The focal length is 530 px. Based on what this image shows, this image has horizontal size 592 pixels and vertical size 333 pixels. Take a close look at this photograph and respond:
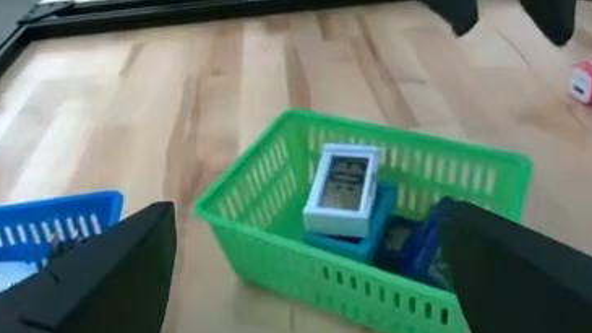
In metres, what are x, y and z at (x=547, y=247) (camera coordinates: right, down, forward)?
(0.039, 0.012, 0.085)

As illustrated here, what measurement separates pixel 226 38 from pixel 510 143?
331 millimetres

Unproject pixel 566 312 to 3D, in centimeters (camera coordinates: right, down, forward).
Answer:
(3.6, 1.9, 7.4)

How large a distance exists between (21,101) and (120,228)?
1.590 feet

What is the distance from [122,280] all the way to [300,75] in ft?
1.439

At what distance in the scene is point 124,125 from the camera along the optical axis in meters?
0.452

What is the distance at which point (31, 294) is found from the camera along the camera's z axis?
0.065m

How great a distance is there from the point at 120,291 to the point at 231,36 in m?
0.542

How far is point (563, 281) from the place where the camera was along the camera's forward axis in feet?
0.244

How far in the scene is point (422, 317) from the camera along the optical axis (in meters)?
0.240

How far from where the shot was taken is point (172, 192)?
37.5 cm

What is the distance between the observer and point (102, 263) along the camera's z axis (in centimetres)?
7.5

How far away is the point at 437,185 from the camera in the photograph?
1.032ft

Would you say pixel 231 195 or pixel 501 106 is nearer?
pixel 231 195

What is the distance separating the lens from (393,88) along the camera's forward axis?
0.470 metres

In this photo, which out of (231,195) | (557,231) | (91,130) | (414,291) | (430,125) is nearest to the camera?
(414,291)

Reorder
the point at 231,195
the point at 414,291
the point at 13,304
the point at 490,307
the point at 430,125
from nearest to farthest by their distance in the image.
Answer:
the point at 13,304 → the point at 490,307 → the point at 414,291 → the point at 231,195 → the point at 430,125

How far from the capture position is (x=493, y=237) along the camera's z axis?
0.090m

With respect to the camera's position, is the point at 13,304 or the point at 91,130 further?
the point at 91,130

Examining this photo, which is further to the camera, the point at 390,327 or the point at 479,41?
the point at 479,41

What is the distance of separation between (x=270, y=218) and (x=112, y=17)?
42.5 centimetres

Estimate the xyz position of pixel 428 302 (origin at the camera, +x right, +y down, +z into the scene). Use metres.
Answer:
(0.056, 0.057, 0.231)

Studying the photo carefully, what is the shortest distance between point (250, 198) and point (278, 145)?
4.2cm
